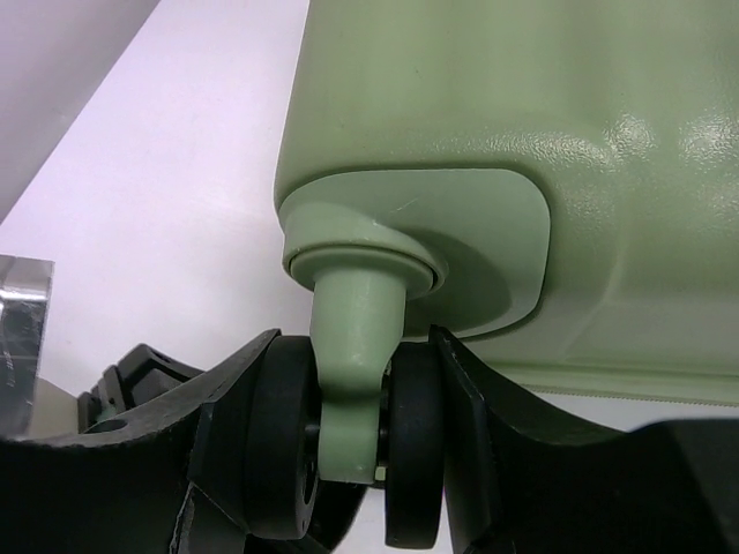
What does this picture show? It shows a close-up of a black gripper around a wheeled fitting on the corner of a pale green hard-shelled case.
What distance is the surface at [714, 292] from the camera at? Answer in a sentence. The surface at [714, 292] sits about 11.7 centimeters away.
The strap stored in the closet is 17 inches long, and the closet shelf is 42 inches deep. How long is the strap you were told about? The strap is 17 inches long.
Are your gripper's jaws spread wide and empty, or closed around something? Closed around something
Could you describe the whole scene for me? A glossy, pale green hard-shelled object, which looks like a suitcase, rests against a plain white background. A green fitting with black wheels sticks out from its corner, between the black jaws of the gripper. Part of something shiny and silvery shows at the left edge.
